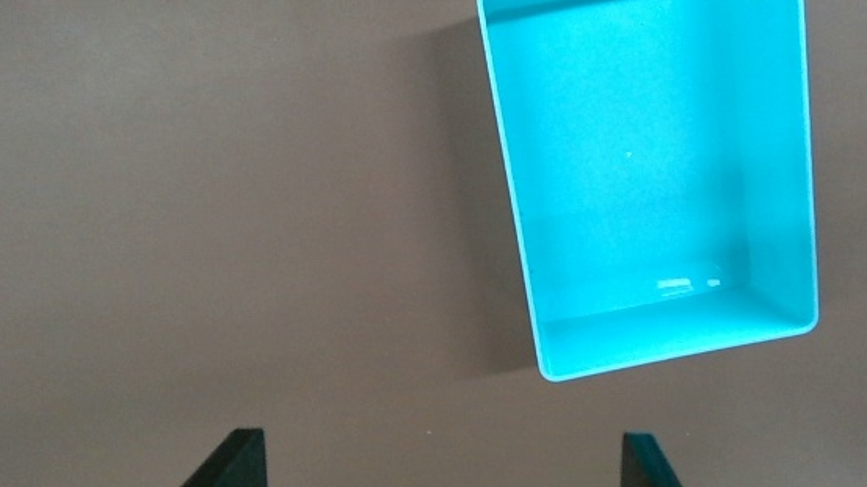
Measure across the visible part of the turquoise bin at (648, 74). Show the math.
Real span: about 25.4 cm
Opposite edges: (509, 182), (807, 132)
Span in the image = sqrt((807 - 509)^2 + (182 - 132)^2) = 302 px
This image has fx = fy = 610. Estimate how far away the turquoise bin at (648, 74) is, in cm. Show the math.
Depth = focal length * real span / span in the image = 610 * 25.4 / 302 = 51.3 cm
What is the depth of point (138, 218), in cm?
55.6
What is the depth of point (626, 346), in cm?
53.1
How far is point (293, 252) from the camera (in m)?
0.570
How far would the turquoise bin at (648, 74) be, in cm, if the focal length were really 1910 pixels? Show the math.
Depth = focal length * real span / span in the image = 1910 * 25.4 / 302 = 160.6 cm
